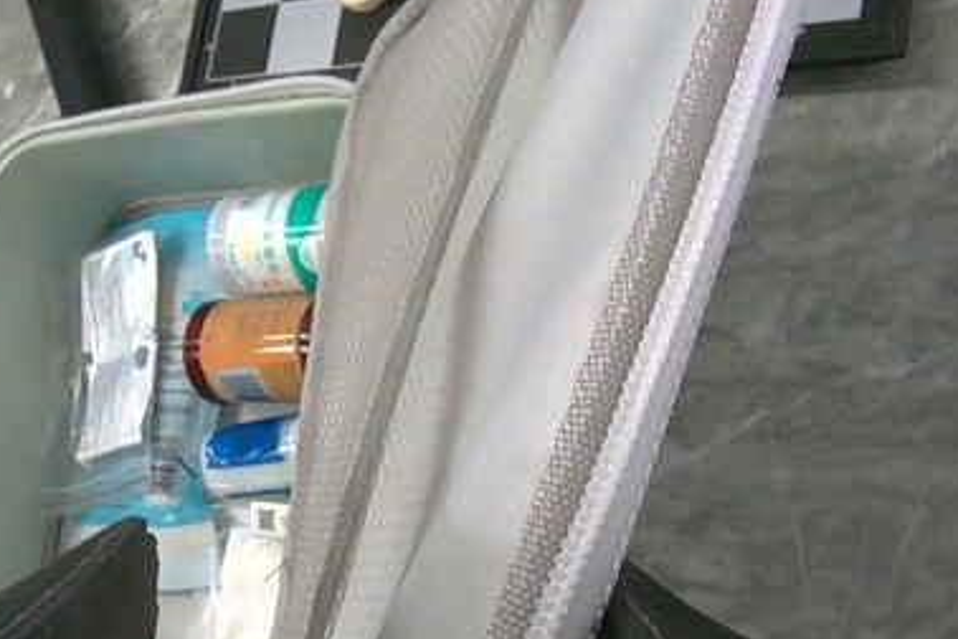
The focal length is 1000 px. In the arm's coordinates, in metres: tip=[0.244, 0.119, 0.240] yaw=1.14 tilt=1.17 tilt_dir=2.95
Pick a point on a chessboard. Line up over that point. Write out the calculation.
Chessboard: pixel (272, 19)
Where the gripper would land: (711, 606)
Offset right in the image ≈ -0.171 m
Offset up in the image ≈ 0.270 m
Image right, in the arm's axes = (cos(yaw), sin(yaw)) = (cos(1.14), sin(1.14)) = (0.418, 0.909)
Image up, in the arm's axes = (-sin(yaw), cos(yaw)) = (-0.909, 0.418)
Move = offset right × image right + offset up × image up = -0.171 × (0.418, 0.909) + 0.270 × (-0.909, 0.418) = (-0.317, -0.043) m
New position = tip + move = (0.244, 0.119) + (-0.317, -0.043) = (-0.073, 0.076) m
Length of the move = √((-0.317)² + (-0.043)²) = 0.320 m
Lined up before the move (within 0.02 m)? 0.320 ≥ 0.02, so no
